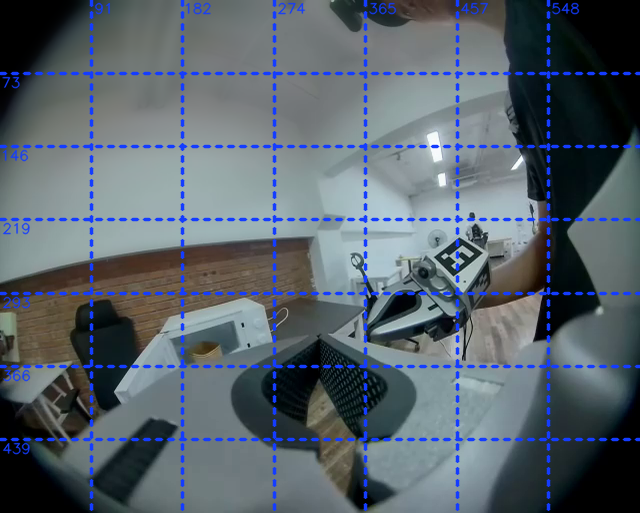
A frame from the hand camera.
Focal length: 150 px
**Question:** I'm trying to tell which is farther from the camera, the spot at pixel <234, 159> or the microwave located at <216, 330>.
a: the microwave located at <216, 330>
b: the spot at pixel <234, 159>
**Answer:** b

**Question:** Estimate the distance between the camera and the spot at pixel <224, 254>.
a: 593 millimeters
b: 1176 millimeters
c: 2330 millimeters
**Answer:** b

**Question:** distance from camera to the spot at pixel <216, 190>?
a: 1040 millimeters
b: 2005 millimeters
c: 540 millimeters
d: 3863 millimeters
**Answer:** a

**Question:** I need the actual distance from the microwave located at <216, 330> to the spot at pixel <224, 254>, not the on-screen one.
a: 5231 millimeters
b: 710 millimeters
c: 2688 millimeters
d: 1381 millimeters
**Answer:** b

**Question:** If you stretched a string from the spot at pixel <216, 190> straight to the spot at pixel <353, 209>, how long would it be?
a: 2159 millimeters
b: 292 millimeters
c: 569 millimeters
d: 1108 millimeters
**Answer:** a

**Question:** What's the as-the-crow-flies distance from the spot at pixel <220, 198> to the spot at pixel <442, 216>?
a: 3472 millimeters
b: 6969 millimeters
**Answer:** b

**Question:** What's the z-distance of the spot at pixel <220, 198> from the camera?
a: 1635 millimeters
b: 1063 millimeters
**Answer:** b

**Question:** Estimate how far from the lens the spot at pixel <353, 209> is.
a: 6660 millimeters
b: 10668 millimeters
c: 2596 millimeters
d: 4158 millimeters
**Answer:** c

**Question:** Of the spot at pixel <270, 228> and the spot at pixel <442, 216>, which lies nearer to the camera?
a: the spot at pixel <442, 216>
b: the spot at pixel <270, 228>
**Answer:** b

